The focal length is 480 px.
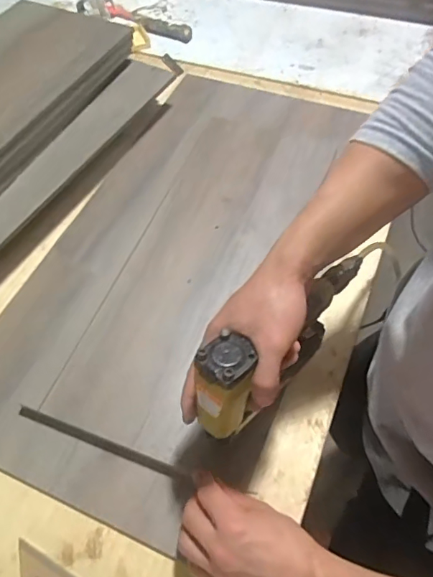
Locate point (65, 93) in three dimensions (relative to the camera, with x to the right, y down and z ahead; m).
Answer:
(-0.223, -0.286, 0.705)

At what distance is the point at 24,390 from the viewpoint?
515 mm

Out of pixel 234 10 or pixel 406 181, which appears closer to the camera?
pixel 406 181

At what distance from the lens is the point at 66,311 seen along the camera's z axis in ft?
1.973

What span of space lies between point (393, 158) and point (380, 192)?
0.092ft

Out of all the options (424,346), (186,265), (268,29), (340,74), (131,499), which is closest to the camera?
(424,346)

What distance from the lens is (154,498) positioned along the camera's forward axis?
48.3 centimetres

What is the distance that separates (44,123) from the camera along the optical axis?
0.684 meters

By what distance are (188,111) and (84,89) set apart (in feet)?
0.619

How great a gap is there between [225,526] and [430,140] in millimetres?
351

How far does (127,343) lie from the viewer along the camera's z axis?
0.565 m

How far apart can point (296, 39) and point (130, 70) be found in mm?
375

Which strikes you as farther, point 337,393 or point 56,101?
point 56,101

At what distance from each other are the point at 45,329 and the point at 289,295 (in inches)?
13.12

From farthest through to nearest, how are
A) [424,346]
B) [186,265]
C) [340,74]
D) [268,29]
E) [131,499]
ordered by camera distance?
[268,29] → [340,74] → [186,265] → [131,499] → [424,346]

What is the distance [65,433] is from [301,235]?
1.085ft

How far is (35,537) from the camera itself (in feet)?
1.507

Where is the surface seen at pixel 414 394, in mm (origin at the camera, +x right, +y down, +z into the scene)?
(158, 85, 381)

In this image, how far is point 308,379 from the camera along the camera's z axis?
1.795 ft

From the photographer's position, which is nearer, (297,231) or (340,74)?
(297,231)

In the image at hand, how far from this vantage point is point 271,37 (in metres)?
0.979

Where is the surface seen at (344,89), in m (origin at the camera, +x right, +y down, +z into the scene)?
(0.229, -0.358, 0.877)

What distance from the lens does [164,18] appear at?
1.045 meters
